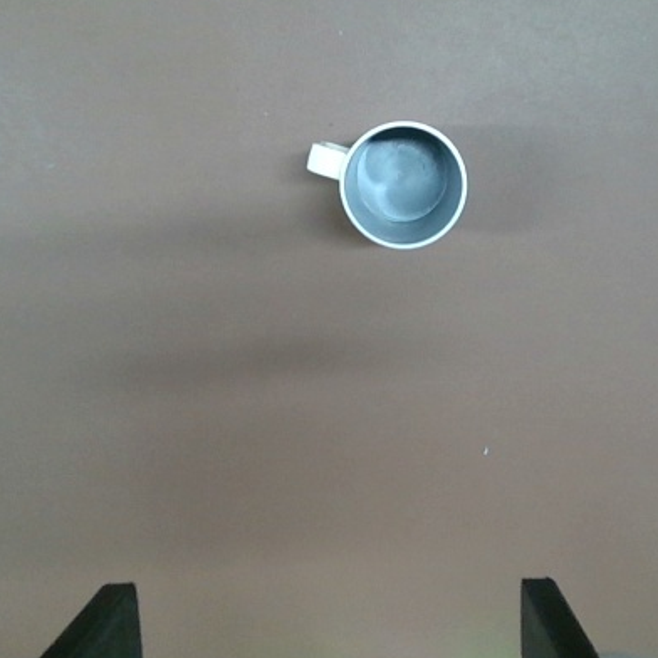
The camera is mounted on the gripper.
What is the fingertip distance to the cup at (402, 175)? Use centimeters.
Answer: 41.2 cm.
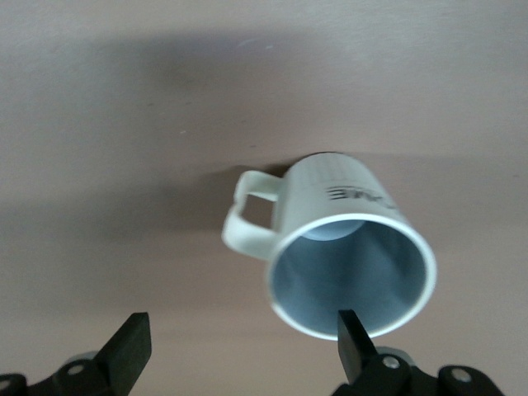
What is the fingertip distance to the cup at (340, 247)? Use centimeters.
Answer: 11.0 cm.
